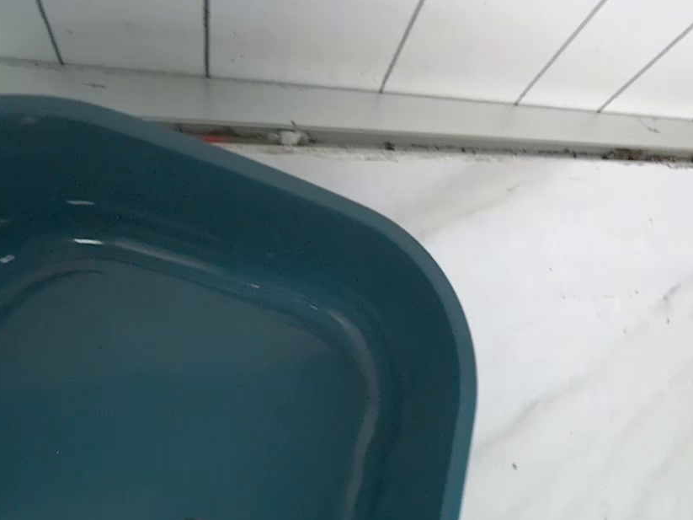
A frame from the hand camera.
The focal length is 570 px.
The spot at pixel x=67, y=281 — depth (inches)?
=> Somewhere near 8.2 inches.
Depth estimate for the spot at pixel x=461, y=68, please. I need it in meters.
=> About 0.269 meters.
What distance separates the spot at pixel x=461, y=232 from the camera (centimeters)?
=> The spot at pixel x=461, y=232 sits about 25.0 centimeters away.
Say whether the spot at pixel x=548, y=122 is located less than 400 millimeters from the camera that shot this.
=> Yes
